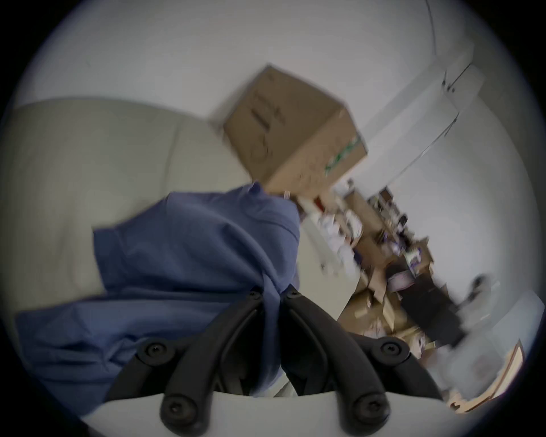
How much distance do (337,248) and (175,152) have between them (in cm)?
74.4

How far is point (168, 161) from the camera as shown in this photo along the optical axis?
410 mm

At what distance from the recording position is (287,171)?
65.0 cm

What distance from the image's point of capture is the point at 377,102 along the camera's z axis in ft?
3.792

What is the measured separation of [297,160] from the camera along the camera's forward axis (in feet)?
2.009

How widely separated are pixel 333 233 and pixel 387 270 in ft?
3.232

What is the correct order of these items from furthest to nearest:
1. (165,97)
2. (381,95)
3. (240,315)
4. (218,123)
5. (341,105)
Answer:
(381,95) → (218,123) → (165,97) → (341,105) → (240,315)

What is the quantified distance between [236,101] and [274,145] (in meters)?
0.483

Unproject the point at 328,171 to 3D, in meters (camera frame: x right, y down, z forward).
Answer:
(0.292, -0.254, 0.804)

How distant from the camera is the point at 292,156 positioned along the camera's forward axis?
1.887 ft

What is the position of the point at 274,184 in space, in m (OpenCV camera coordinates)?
(0.006, -0.151, 0.686)

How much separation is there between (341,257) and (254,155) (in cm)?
58.4

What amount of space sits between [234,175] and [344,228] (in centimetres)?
81.2

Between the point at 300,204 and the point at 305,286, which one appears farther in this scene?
the point at 300,204

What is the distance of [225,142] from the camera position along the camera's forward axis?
74.6cm

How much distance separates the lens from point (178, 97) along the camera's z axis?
1.961ft

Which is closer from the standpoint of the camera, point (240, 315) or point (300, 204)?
point (240, 315)

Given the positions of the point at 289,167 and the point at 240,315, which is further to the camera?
the point at 289,167

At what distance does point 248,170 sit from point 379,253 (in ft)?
4.075

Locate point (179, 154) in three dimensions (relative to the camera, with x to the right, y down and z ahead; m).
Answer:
(-0.319, -0.220, 0.464)

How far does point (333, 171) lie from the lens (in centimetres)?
82.9

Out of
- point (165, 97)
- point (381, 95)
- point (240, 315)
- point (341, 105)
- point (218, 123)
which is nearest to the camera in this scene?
point (240, 315)

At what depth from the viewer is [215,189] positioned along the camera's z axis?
48.4 centimetres
